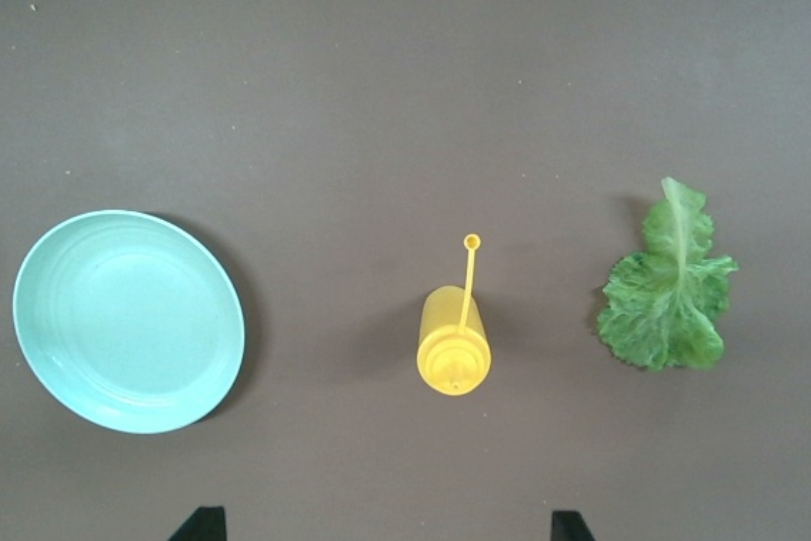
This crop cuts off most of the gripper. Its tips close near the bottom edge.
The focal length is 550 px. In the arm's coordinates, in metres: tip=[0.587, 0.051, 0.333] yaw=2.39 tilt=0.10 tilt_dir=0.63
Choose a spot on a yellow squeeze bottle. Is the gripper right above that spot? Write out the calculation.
Yellow squeeze bottle: at (453, 351)
Going straight down, the gripper lands at: (417, 339)
Gap right in the picture ≈ 0.023 m
Gap up in the picture ≈ 0.001 m
Picture right, in the arm's axes = (cos(yaw), sin(yaw)) = (cos(2.39), sin(2.39)) = (-0.731, 0.683)
Picture up, in the arm's axes = (-sin(yaw), cos(yaw)) = (-0.683, -0.731)
Move = gap right · picture right + gap up · picture up = 0.023 · (-0.731, 0.683) + 0.001 · (-0.683, -0.731) = (-0.017, 0.015) m
Target = tip + move = (0.587, 0.051) + (-0.017, 0.015) = (0.570, 0.066) m
Distance to move = √((-0.017)² + 0.015²) = 0.023 m
Lined up (within 0.02 m)? 0.023 ≥ 0.02, so no
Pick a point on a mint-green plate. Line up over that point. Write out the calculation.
Mint-green plate: at (130, 316)
Going straight down, the gripper lands at: (417, 339)
Gap right in the picture ≈ -0.259 m
Gap up in the picture ≈ -0.003 m
Picture right, in the arm's axes = (cos(yaw), sin(yaw)) = (cos(2.39), sin(2.39)) = (-0.731, 0.683)
Picture up, in the arm's axes = (-sin(yaw), cos(yaw)) = (-0.683, -0.731)
Move = gap right · picture right + gap up · picture up = -0.259 · (-0.731, 0.683) + (-0.003) · (-0.683, -0.731) = (0.191, -0.175) m
Target = tip + move = (0.587, 0.051) + (0.191, -0.175) = (0.778, -0.124) m
Distance to move = √(0.191² + (-0.175)²) = 0.259 m
Lined up to begin with (within 0.02 m)? 0.259 ≥ 0.02, so no
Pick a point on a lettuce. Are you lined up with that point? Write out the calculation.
Lettuce: at (666, 291)
Going straight down, the gripper lands at: (417, 339)
Gap right in the picture ≈ 0.208 m
Gap up in the picture ≈ 0.015 m
Picture right, in the arm's axes = (cos(yaw), sin(yaw)) = (cos(2.39), sin(2.39)) = (-0.731, 0.683)
Picture up, in the arm's axes = (-sin(yaw), cos(yaw)) = (-0.683, -0.731)
Move = gap right · picture right + gap up · picture up = 0.208 · (-0.731, 0.683) + 0.015 · (-0.683, -0.731) = (-0.162, 0.131) m
Target = tip + move = (0.587, 0.051) + (-0.162, 0.131) = (0.425, 0.182) m
Distance to move = √((-0.162)² + 0.131²) = 0.208 m
Lined up (within 0.02 m)? 0.208 ≥ 0.02, so no
